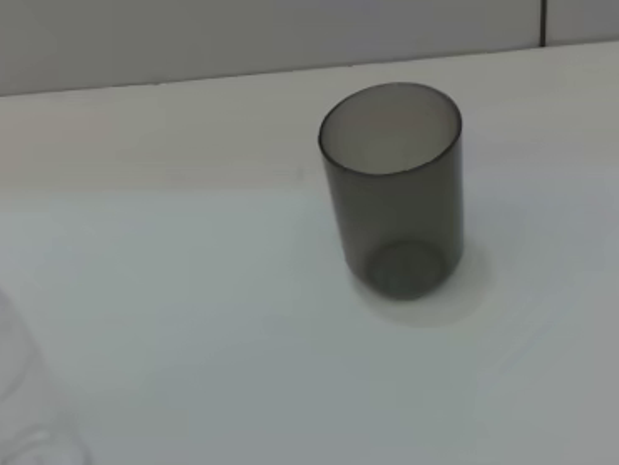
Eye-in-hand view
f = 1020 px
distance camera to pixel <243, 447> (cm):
51.4
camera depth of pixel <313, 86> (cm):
72.3
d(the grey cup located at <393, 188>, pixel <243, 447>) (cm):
15.2
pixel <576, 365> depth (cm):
52.2
